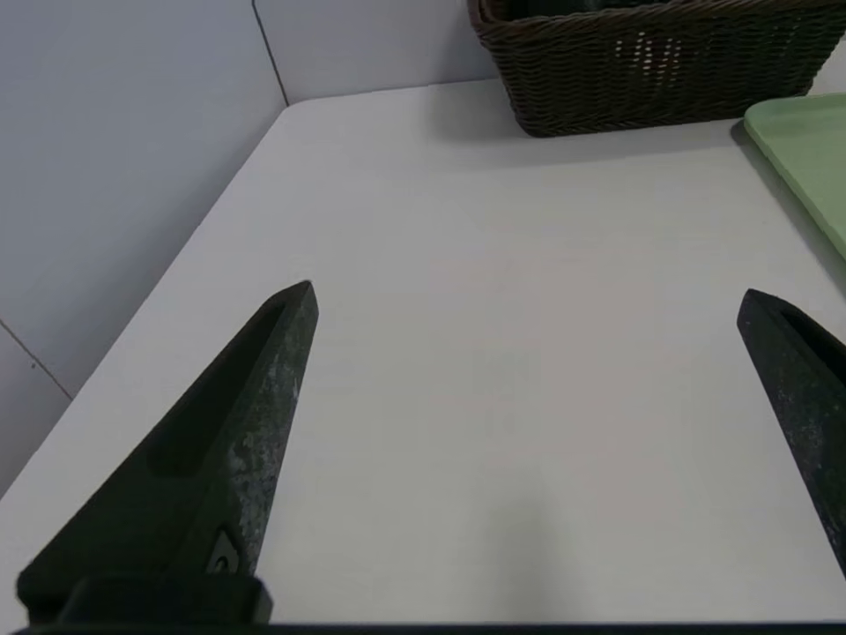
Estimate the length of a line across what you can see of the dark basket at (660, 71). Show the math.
Actual span ~ 24.8 cm
Edge pixels: (497, 68), (820, 68)
Span in the image = 820 - 497 = 323 px
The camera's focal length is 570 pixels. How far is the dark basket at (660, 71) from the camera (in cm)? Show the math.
Depth = focal length * actual span / span in the image = 570 * 24.8 / 323 = 43.8 cm
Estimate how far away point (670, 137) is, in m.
0.450
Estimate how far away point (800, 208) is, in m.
0.356
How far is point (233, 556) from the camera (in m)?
0.077
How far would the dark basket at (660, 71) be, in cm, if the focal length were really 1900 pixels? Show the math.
Depth = focal length * actual span / span in the image = 1900 * 24.8 / 323 = 145.9 cm
